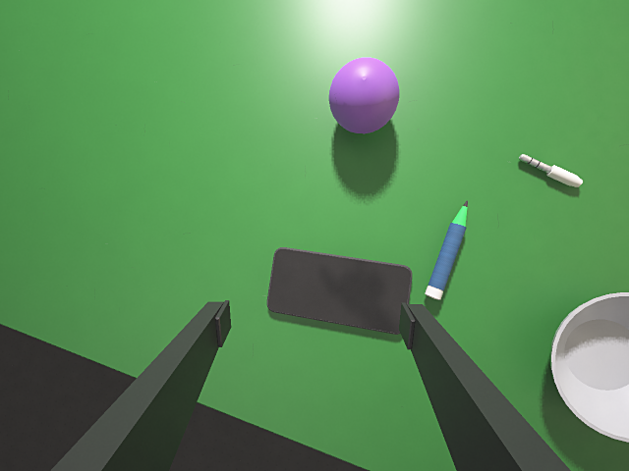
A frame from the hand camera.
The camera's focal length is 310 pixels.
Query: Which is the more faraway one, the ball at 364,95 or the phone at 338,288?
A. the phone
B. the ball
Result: A.
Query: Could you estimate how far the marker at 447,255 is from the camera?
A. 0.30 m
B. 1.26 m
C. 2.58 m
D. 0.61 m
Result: A.
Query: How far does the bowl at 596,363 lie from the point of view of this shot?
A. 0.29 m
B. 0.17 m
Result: A.
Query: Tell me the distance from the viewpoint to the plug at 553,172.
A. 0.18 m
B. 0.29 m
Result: B.
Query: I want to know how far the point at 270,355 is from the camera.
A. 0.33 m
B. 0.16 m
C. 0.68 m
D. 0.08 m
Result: A.
